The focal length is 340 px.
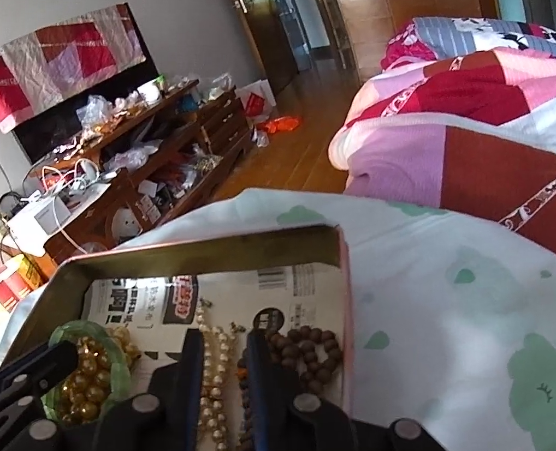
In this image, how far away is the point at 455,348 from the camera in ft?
0.459

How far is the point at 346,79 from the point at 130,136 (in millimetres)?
2315

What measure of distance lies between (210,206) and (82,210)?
0.852 metres

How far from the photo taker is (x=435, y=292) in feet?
0.551

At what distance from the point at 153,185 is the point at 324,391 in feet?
4.481

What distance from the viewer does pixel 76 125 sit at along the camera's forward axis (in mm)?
1238

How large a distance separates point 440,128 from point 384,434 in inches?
15.68

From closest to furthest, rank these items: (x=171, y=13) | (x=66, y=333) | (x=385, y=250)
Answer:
(x=66, y=333), (x=385, y=250), (x=171, y=13)

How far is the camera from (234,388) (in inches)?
5.91

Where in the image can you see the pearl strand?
(216, 390)

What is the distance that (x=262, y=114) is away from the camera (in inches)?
96.09

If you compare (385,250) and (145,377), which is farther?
(385,250)

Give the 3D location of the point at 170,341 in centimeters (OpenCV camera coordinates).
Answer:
(-6.5, 7.1, 18.9)

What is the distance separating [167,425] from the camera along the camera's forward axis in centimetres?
6.7

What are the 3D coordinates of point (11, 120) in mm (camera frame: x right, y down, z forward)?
(-965, -431, 916)

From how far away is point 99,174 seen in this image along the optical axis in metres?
1.122

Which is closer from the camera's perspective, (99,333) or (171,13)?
(99,333)

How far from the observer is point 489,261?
16.8 centimetres
